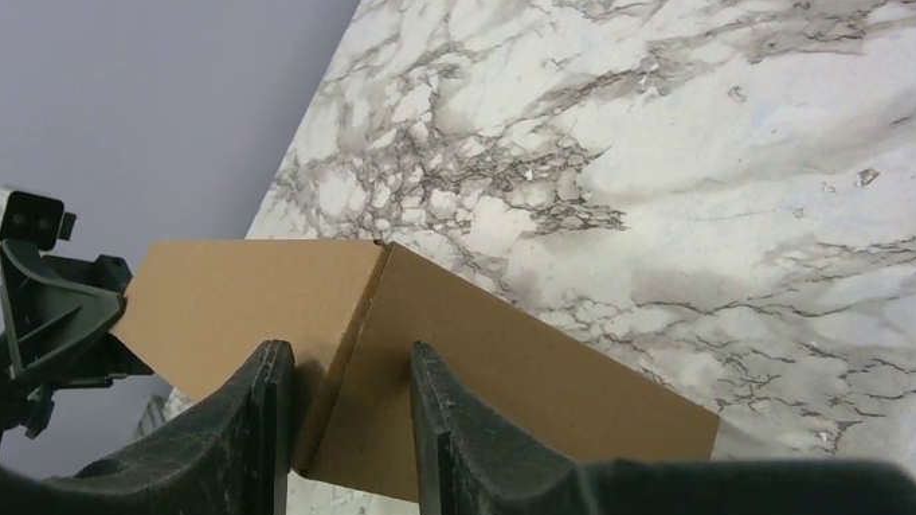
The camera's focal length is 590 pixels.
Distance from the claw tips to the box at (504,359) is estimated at 1.7 in.
